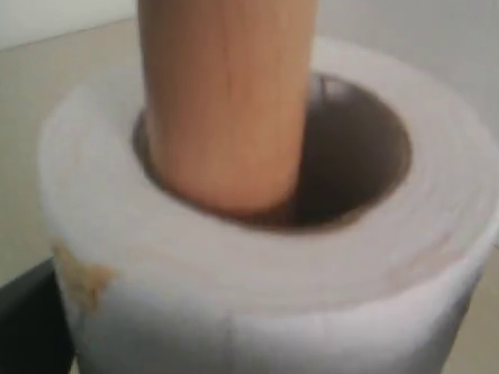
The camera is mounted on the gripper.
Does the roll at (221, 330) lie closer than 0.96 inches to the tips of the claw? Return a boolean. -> False
